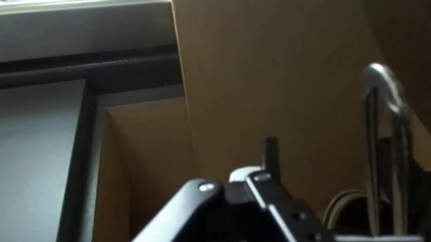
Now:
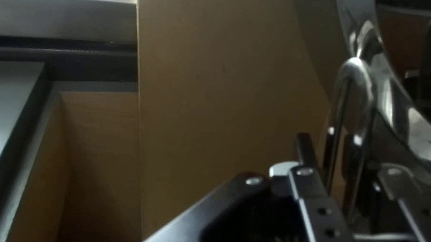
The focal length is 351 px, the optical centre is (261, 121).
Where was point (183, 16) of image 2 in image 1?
[224, 13]
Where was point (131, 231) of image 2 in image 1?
hidden
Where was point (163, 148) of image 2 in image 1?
[216, 149]
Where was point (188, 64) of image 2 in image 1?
[234, 64]
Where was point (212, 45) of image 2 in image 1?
[258, 40]
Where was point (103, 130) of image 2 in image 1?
[154, 138]
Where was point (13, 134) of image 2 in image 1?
[71, 174]
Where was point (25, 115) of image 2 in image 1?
[78, 147]
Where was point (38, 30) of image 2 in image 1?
[73, 46]
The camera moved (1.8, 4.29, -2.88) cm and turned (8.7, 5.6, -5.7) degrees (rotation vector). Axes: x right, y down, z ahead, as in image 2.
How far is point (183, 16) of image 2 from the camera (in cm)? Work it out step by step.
In image 1: (224, 13)
Lens distortion: small
Corrected for the turn = (224, 13) rotated by (-8.7, -5.6, 5.7) degrees = (199, 63)
Shift in y = 63 − 16 = 47 px
Pixels from centre = 63 − 121 = -58 px
Depth = (focal length × move down − pixels from centre × move ahead) / shift = (351 × 4.29 − (-58) × (-2.88)) / 47 = (1505.79 − 167.04) / 47 = 1338.75 / 47 = 28.5 cm
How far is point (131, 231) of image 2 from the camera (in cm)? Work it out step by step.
In image 1: hidden, so can't triangulate
Depth by eye ≈ 41.5 cm
